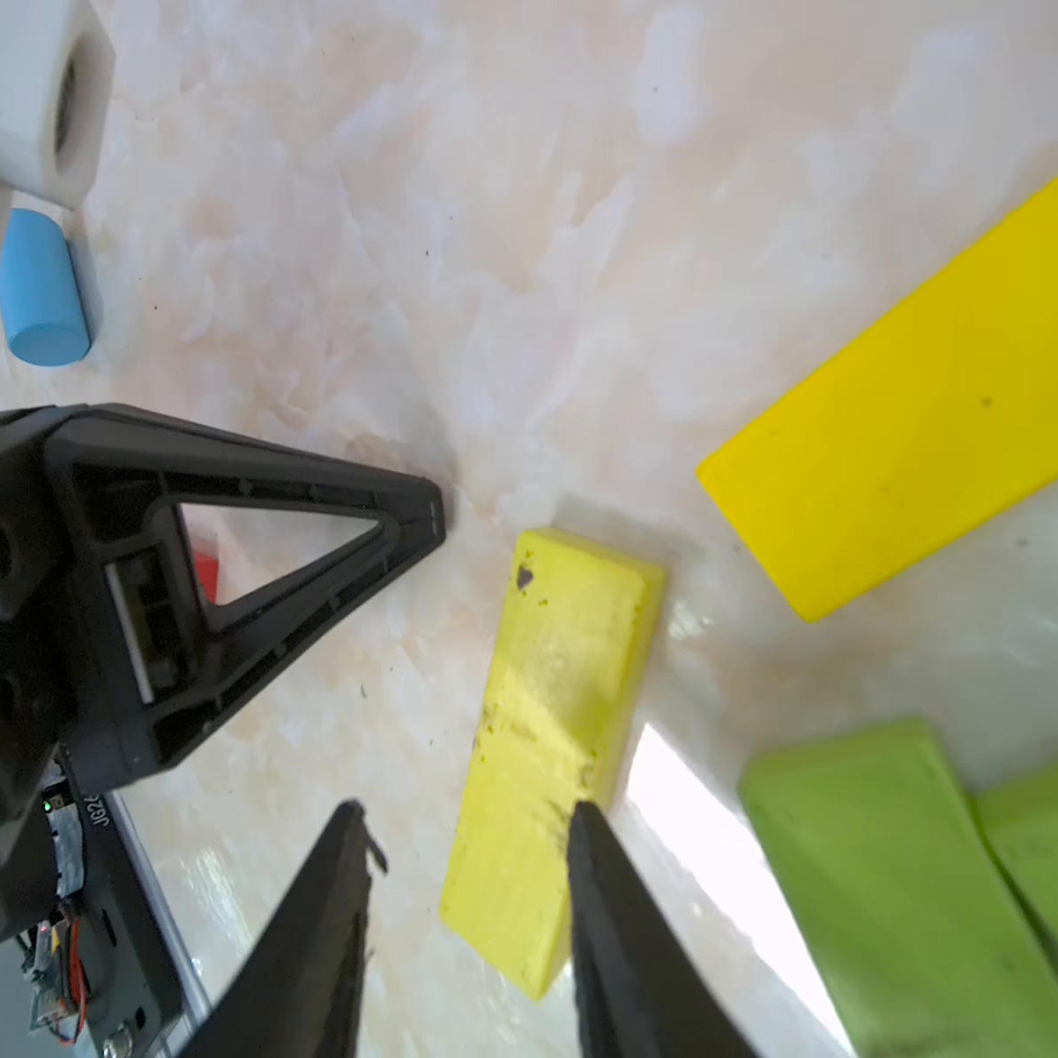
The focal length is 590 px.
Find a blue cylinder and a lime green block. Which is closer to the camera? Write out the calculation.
Blue cylinder: at (40, 302), depth ≈ 24.7 cm
Lime green block: at (921, 942), depth ≈ 8.6 cm
Compare the depths: 8.6 < 24.7
Answer: lime green block
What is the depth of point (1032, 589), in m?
0.089
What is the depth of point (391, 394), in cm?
16.2
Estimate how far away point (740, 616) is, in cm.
11.1
